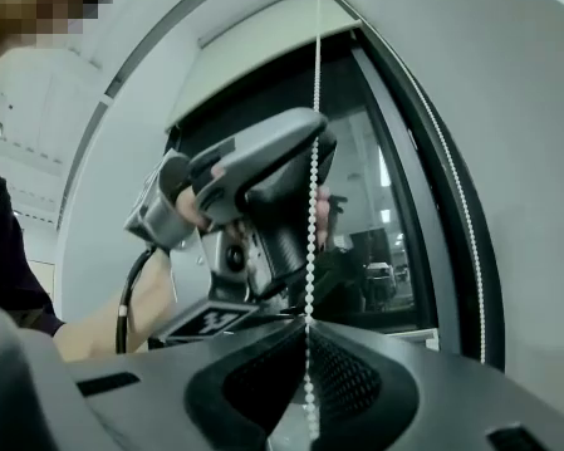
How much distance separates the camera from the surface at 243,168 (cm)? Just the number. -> 12.2
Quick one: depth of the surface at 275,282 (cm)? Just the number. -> 14.1
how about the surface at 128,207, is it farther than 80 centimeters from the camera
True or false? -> False
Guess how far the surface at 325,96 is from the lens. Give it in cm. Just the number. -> 38.1
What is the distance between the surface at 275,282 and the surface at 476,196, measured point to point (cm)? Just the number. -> 26.3
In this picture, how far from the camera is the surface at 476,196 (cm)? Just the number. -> 16.7
